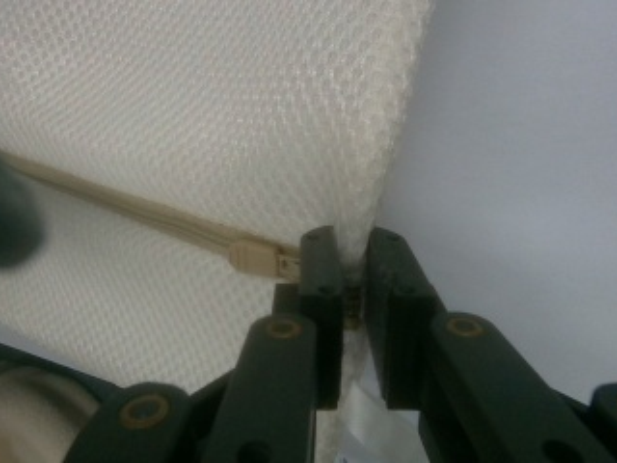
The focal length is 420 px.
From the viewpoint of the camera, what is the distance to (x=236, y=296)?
0.138 m

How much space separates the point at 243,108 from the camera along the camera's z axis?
0.127m

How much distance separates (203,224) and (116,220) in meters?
0.050

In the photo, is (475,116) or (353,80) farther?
(475,116)

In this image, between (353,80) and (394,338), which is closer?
(394,338)

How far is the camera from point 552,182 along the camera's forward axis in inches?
5.36

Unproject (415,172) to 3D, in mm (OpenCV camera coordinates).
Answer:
(37, -20, 144)

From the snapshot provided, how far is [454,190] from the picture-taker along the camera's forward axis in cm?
14.3

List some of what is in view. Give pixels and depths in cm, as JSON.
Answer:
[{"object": "tan slider", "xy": [253, 259], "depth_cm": 12.3}]

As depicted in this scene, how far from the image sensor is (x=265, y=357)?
0.064m

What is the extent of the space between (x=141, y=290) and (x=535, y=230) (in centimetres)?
14.6

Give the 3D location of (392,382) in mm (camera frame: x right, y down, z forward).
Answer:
(15, 28, 77)

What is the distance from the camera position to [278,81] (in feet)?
0.387

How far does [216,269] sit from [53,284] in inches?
3.56

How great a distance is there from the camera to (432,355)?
0.223ft

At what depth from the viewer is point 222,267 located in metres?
0.139

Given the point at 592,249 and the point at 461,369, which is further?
the point at 592,249

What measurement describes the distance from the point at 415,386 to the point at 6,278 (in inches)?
7.55
